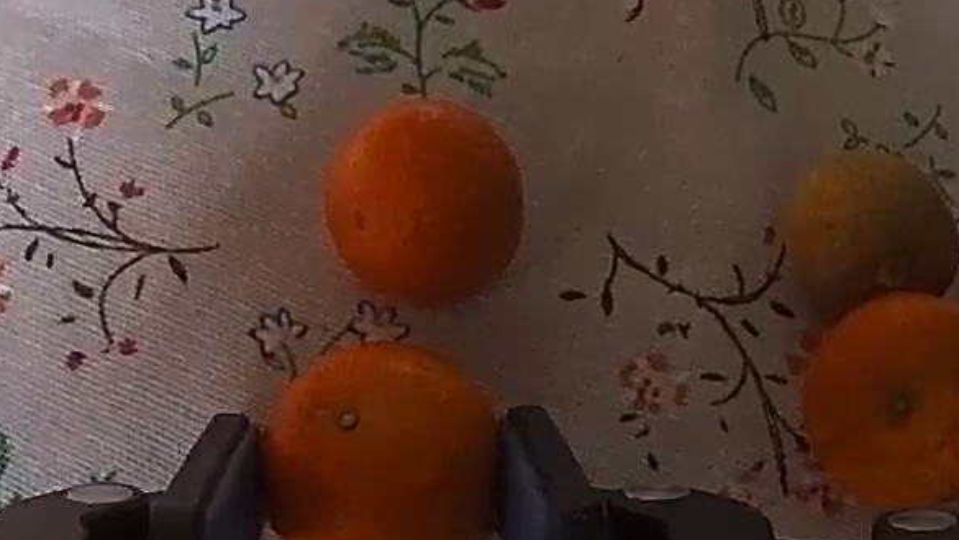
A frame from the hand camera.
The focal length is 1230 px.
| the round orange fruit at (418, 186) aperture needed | 3 centimetres |
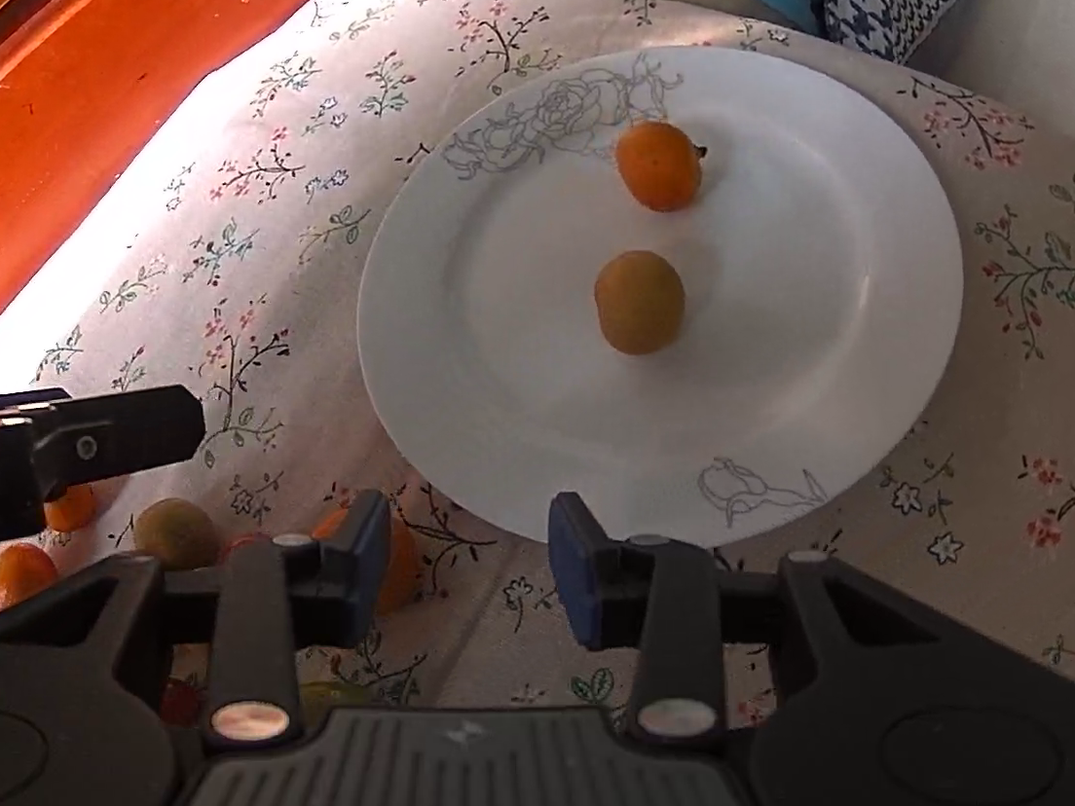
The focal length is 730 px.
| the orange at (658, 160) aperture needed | 3 centimetres |
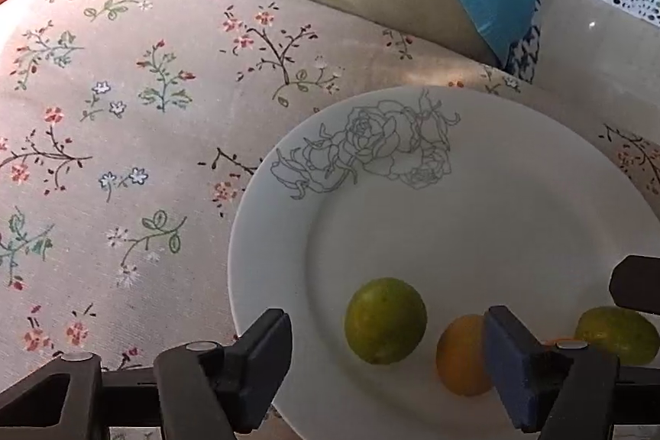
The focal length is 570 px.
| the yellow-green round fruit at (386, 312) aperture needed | 3 centimetres |
